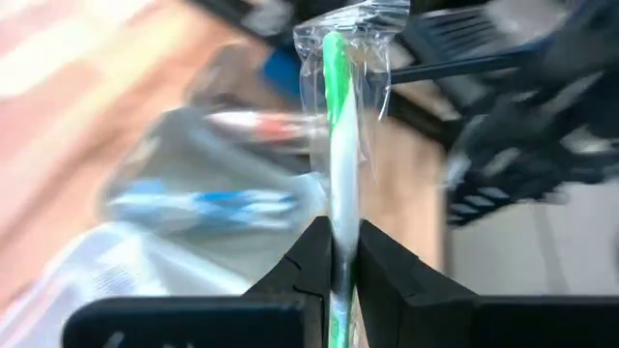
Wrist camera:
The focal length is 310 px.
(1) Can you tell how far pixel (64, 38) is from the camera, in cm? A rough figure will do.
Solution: 39
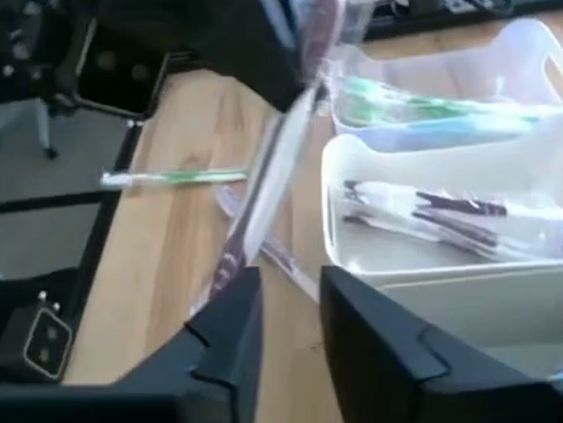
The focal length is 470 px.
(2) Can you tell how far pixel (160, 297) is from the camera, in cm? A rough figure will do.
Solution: 40
